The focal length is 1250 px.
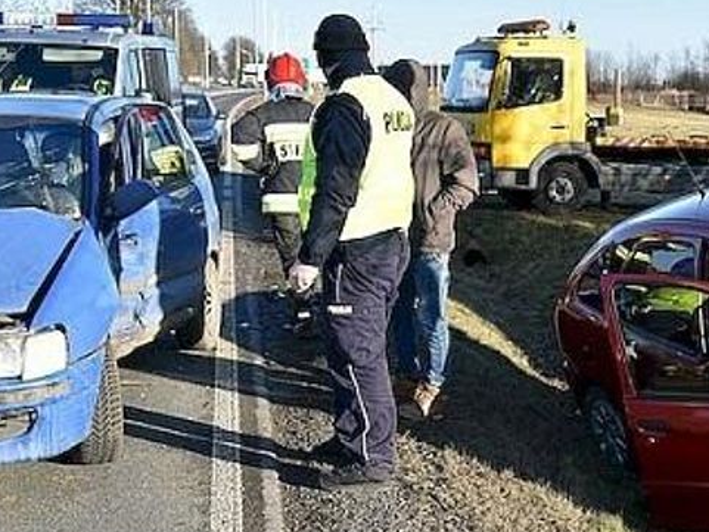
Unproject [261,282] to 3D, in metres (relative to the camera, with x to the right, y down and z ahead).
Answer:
(-0.86, 0.16, 12.10)

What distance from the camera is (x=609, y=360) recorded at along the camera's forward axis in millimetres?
6536

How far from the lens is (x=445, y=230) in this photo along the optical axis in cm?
737

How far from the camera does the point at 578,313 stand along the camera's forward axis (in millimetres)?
6975

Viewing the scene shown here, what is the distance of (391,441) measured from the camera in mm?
5910

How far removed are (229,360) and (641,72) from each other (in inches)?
2450

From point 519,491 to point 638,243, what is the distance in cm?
169

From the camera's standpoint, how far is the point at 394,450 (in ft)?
19.6

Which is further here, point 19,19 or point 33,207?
point 19,19

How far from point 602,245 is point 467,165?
36.4 inches

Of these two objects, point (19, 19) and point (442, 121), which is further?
point (19, 19)

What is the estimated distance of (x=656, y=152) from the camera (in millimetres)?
19146

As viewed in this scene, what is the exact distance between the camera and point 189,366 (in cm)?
844

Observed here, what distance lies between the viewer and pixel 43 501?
18.7 ft

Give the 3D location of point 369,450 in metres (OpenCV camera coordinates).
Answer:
(0.07, 0.86, 5.85)

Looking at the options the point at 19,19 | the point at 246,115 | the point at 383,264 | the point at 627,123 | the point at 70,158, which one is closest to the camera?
the point at 383,264

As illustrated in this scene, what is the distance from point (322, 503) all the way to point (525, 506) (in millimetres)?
931

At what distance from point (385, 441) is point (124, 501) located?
119 centimetres

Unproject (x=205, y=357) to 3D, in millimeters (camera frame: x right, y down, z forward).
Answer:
(-996, 629, 8712)

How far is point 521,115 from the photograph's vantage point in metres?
18.3

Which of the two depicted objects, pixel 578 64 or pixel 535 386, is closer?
pixel 535 386

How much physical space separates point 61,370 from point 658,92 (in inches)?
2268

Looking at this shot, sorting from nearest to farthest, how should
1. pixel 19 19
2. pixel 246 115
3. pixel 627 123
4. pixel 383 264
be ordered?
pixel 383 264 < pixel 246 115 < pixel 19 19 < pixel 627 123
